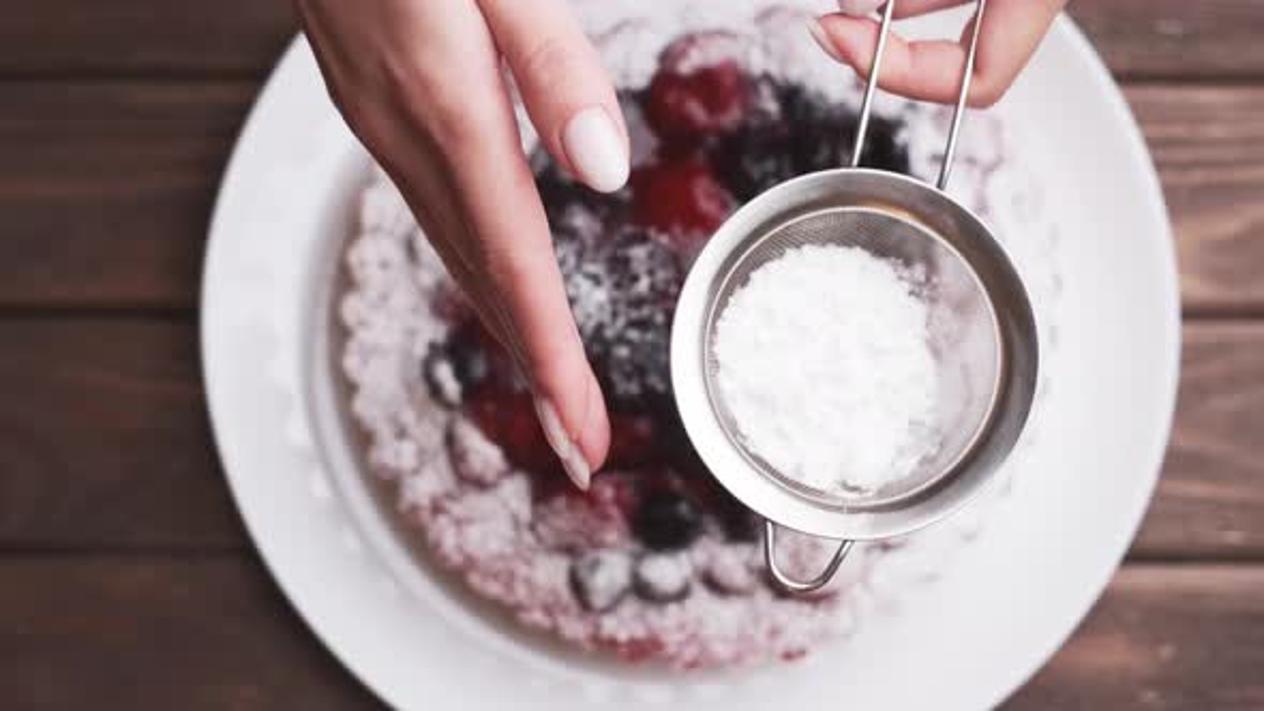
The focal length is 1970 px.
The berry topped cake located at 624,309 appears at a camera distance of 539 mm.
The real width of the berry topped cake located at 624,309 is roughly 184 mm.
